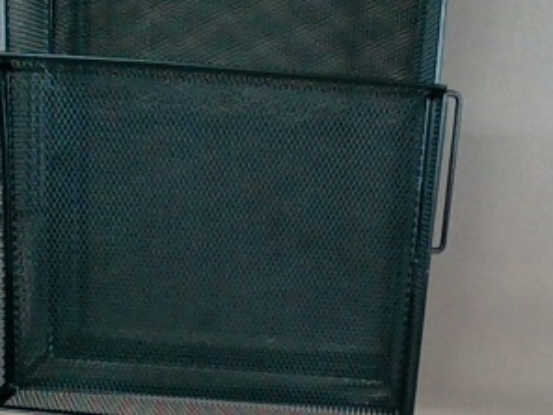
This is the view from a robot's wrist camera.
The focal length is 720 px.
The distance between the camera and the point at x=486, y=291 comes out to 54.2 cm.
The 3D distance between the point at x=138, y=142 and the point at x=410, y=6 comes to 21.8 cm.
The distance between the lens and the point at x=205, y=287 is 54.6 cm.
